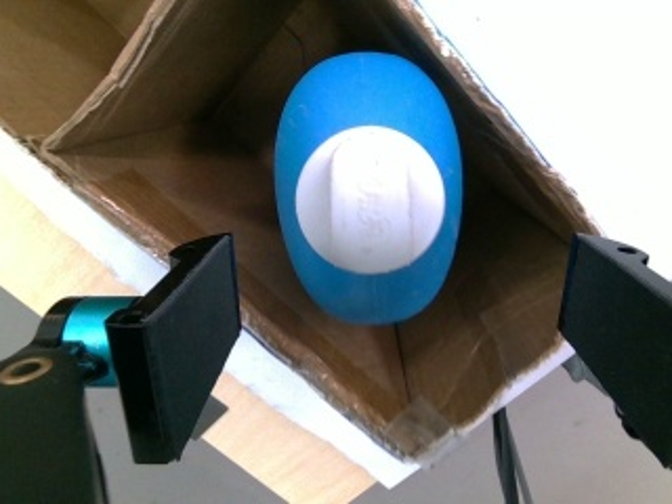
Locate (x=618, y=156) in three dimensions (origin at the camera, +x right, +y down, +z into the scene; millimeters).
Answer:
(180, -61, 279)

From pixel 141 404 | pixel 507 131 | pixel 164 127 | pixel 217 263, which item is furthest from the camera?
pixel 164 127

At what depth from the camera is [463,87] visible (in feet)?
0.38

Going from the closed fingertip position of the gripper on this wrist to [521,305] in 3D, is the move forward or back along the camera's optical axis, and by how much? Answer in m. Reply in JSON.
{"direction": "forward", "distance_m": 0.051}

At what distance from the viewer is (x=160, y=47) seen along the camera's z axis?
0.423 ft

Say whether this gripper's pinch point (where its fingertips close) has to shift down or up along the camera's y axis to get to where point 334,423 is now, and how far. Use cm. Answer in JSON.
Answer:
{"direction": "down", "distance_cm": 12.8}

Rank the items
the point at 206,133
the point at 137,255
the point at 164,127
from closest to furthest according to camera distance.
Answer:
the point at 164,127, the point at 206,133, the point at 137,255

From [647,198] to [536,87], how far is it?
0.11 meters

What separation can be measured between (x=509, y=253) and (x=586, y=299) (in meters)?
0.11

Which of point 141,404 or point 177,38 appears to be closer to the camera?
point 141,404

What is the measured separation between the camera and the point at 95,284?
1.080ft

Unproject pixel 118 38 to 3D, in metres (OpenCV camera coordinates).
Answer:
(-0.122, -0.120, 0.262)

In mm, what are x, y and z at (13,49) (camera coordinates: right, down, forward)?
(-109, -69, 160)

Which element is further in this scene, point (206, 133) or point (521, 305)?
point (206, 133)

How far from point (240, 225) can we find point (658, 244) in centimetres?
28.2

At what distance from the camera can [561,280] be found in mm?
153

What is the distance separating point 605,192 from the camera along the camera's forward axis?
28.7 cm

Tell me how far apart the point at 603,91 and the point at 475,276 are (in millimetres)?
158

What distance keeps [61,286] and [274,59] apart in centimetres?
21.8

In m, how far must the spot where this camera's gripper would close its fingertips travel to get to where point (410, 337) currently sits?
0.11

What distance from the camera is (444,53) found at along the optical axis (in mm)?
112

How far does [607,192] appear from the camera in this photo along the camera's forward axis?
0.942ft

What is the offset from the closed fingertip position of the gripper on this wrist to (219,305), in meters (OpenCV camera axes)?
(-0.039, 0.003, -0.022)

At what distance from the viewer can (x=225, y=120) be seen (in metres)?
0.28

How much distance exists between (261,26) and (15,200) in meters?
0.21

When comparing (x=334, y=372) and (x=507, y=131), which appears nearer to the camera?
(x=507, y=131)

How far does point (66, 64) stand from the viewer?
0.18 metres
